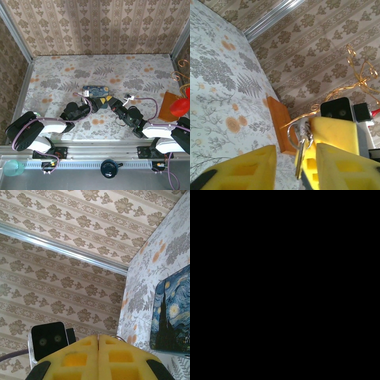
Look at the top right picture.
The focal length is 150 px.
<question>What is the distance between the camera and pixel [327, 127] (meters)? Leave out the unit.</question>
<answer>0.107</answer>
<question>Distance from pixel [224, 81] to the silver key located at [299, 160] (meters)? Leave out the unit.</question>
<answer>0.352</answer>
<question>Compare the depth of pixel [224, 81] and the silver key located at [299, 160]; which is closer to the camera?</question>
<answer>silver key located at [299, 160]</answer>
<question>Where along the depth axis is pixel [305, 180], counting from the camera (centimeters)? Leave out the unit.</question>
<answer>12.2</answer>
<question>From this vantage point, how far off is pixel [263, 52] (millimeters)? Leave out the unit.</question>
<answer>790</answer>
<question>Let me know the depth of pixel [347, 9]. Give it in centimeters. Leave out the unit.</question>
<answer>65.8</answer>
